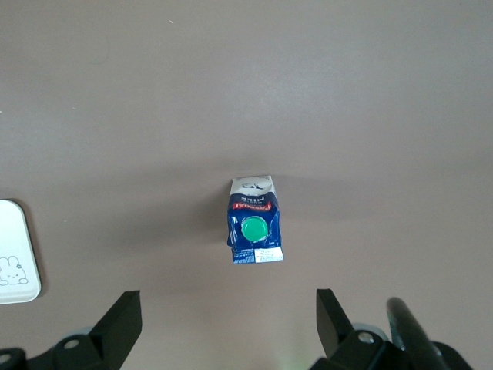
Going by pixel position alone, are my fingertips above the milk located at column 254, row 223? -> no
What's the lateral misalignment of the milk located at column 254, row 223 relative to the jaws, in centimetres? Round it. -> 2 right
